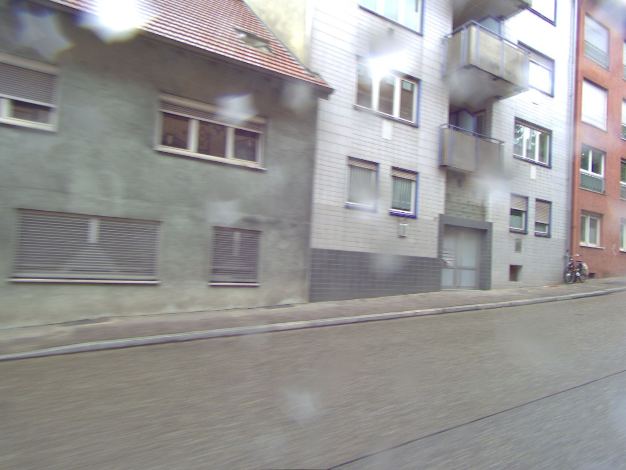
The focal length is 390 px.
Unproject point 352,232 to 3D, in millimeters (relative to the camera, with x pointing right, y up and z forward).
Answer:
(1064, 67, 10517)

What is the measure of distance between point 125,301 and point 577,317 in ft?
31.0

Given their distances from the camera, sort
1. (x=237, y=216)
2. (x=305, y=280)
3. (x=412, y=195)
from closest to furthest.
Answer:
(x=237, y=216), (x=305, y=280), (x=412, y=195)

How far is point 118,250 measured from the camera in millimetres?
7615

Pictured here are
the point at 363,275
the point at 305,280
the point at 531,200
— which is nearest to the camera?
the point at 305,280

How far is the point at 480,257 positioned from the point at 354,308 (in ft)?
22.7

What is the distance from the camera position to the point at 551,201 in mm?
15732

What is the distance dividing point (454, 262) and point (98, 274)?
1061cm

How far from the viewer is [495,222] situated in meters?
13.9

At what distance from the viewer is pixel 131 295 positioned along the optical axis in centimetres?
760

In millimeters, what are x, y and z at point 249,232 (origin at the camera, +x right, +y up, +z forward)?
(-1483, 65, 8983)

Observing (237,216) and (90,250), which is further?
(237,216)

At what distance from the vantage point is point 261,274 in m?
9.06

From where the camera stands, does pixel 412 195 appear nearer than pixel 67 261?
No

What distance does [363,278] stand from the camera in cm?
1071

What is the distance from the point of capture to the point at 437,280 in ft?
40.1

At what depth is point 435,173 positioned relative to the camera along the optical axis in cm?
1226

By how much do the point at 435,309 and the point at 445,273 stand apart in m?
3.63

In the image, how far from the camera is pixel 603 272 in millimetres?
17860

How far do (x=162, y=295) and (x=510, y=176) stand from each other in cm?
1256

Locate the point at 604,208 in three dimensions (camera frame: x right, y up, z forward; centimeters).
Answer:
(1327, 115, 1798)

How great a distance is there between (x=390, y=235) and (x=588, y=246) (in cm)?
1144

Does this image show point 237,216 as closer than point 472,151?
Yes
